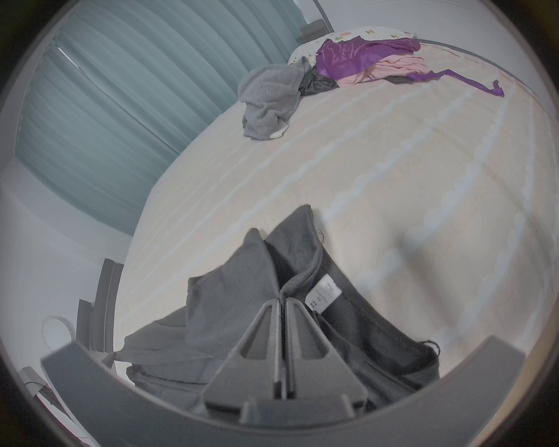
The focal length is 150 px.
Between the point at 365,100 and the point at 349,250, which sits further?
the point at 365,100

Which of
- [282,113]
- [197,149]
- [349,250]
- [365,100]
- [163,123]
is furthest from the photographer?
[163,123]

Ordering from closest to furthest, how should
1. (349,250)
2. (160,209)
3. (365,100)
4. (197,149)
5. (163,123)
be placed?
(349,250) → (365,100) → (160,209) → (197,149) → (163,123)

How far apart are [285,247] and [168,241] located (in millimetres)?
353

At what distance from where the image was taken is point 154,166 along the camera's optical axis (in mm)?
1238

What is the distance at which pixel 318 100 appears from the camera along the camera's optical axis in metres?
0.28

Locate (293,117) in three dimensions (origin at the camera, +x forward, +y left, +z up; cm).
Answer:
(29.2, -3.4, 23.5)

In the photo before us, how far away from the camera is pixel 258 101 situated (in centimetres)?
25.2

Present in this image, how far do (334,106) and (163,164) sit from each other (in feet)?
5.57

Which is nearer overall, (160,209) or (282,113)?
(282,113)

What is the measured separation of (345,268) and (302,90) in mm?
433

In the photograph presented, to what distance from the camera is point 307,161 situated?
0.664 feet

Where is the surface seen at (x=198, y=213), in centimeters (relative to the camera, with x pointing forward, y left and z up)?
(30.7, 17.6, 2.2)

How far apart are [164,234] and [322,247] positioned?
0.46 m

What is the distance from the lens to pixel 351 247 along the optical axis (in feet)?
0.42

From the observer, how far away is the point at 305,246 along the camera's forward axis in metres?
0.14

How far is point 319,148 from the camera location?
0.663 ft

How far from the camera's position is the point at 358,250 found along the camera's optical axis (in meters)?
0.12

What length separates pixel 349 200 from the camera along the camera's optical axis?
0.479 feet

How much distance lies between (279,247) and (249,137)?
0.29 metres

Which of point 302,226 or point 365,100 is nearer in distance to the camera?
point 302,226

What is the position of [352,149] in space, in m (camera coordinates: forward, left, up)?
(0.172, -0.095, 0.095)

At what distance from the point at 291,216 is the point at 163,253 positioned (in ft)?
1.21
